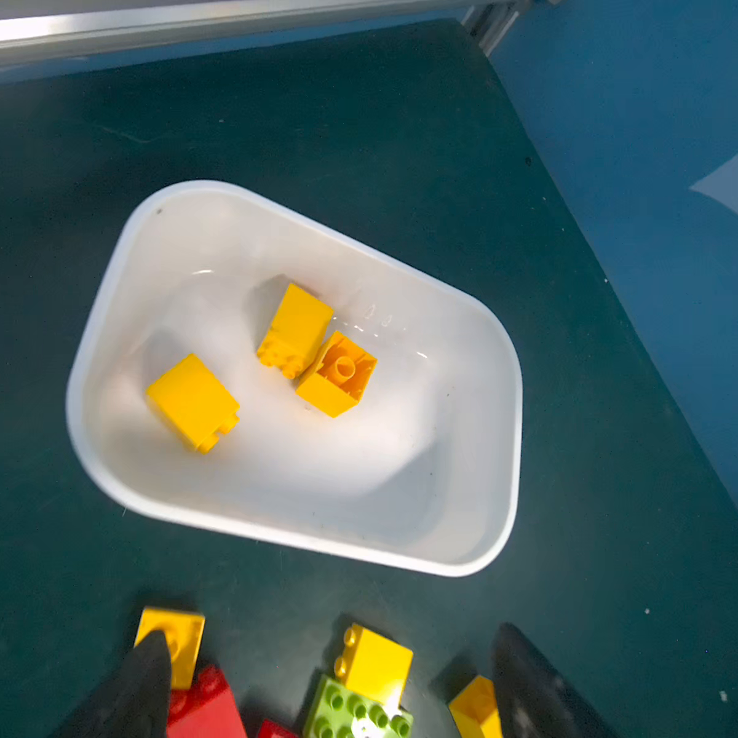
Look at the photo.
**Question:** Suppose the lime green lego at (344, 716) is rotated so it points at the yellow lego at (188, 395). Does it then point right or left in the camera's view?
**Answer:** left

**Question:** From the camera's view, to sweep the yellow lego at (188, 395) away from the gripper, do you sweep to the right?
**Answer:** no

**Question:** Which of the yellow lego at (188, 395) or the lime green lego at (344, 716) has the larger y coordinate if y increases downward in the image?
**Answer:** the lime green lego

